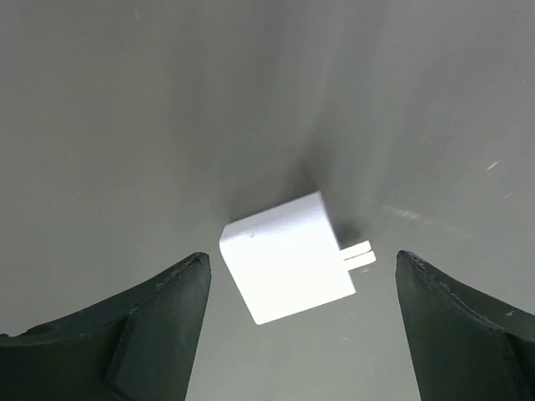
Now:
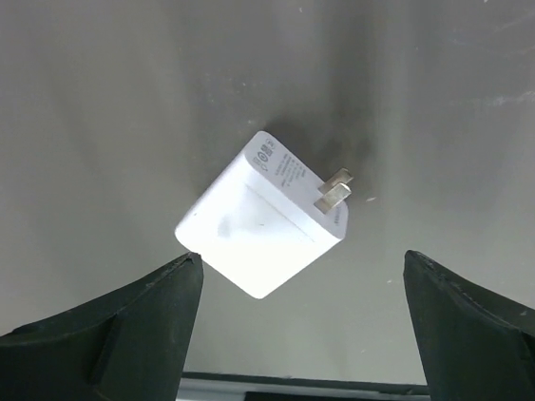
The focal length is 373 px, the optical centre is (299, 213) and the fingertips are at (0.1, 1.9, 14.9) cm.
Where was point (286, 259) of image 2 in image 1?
[305, 296]
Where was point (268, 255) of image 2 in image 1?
[292, 288]
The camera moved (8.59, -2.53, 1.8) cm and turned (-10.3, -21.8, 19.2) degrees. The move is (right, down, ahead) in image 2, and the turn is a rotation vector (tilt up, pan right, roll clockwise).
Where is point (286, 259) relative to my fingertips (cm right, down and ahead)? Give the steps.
In image 1: (305, 296)
Lens distortion: small
Without the rotation = (305, 296) rotated by (10.3, 21.8, -19.2) degrees = (469, 200)
Shift in x = 469 - 286 = 183 px
Pixels from centre = 469 - 299 = 170 px
Depth = (focal length × move right - pixels from centre × move ahead) / shift = (373 × 8.59 - 170 × 1.8) / 183 = (3204.07 - 306) / 183 = 2898.07 / 183 = 15.8 cm
Right of the camera = (x - centre x) × depth / focal length = (286 - 299) × 15.8 / 373 = -0.6 cm
Down from the camera = (y - centre y) × depth / focal length = (259 - 213) × 15.8 / 373 = 1.9 cm
From the fingertips = (right, down, depth) - fingertips = (-0.6, 1.9, 15.8) - (0.1, 1.9, 14.9) = (-0.7, 0.0, 0.9) cm
Between the fingers? maybe
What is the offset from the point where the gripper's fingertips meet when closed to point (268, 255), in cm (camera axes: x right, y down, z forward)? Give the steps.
In image 1: (292, 288)
Lens distortion: small
Without the rotation = (292, 288) rotated by (10.3, 21.8, -19.2) degrees = (452, 197)
Shift in x = 452 - 268 = 184 px
Pixels from centre = 452 - 299 = 153 px
Depth = (focal length × move right - pixels from centre × move ahead) / shift = (373 × 8.59 - 153 × 1.8) / 184 = (3204.07 - 275.4) / 184 = 2928.67 / 184 = 15.9 cm
Right of the camera = (x - centre x) × depth / focal length = (268 - 299) × 15.9 / 373 = -1.3 cm
Down from the camera = (y - centre y) × depth / focal length = (255 - 213) × 15.9 / 373 = 1.8 cm
From the fingertips = (right, down, depth) - fingertips = (-1.3, 1.8, 15.9) - (0.1, 1.9, 14.9) = (-1.4, -0.1, 1.0) cm
Between the fingers? maybe
